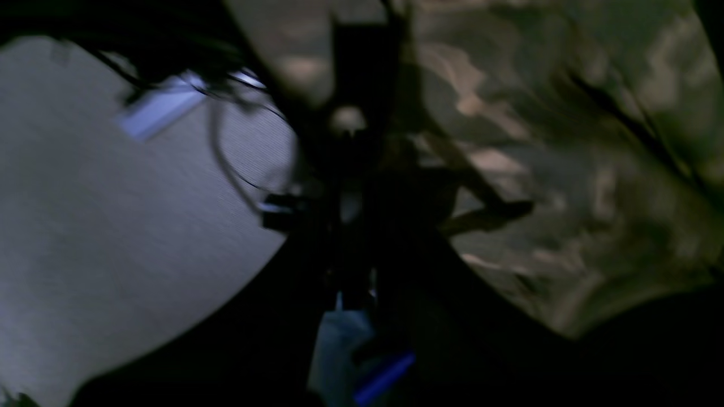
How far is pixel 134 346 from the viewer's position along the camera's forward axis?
0.228 meters
